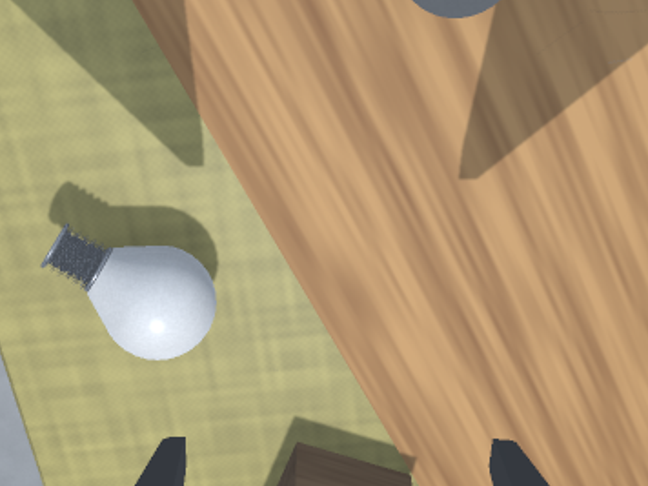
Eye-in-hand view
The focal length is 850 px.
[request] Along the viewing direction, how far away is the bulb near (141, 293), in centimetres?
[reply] 21.7 cm
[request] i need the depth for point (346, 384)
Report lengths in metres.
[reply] 0.265 m
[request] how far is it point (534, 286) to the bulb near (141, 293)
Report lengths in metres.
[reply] 0.111 m
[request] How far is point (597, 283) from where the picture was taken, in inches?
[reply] 9.7 in
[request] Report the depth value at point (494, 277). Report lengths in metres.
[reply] 0.246 m
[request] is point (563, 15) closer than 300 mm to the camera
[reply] Yes
